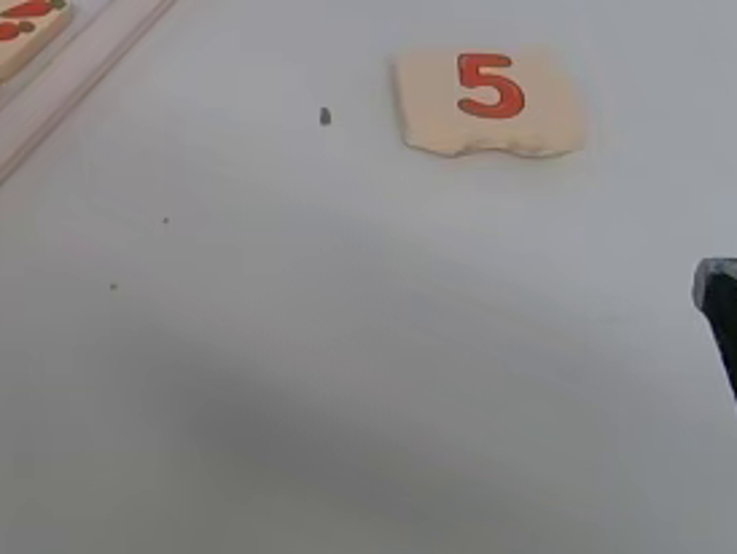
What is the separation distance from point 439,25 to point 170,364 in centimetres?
10.8

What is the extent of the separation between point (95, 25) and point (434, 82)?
2.82 inches

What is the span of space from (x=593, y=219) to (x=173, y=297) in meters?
0.081

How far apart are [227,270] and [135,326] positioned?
0.020 metres

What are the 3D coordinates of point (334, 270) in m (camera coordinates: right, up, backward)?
(-0.006, 0.001, -0.185)

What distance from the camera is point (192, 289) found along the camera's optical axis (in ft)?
0.582

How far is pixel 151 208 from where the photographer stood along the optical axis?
18.8 centimetres

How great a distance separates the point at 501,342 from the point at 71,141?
0.087 m

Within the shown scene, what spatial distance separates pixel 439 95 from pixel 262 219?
0.051 meters

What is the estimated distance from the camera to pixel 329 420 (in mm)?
165

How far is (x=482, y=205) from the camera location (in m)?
0.202

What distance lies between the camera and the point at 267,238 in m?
0.187

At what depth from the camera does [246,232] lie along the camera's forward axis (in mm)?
188

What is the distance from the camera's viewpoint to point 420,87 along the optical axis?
21.9cm

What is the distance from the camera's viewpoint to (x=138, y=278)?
0.177 m

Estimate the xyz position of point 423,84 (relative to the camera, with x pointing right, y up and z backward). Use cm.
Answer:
(1.1, 4.0, -22.0)

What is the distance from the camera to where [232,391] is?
0.165 m

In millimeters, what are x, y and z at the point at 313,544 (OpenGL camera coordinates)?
(-8, -38, -152)
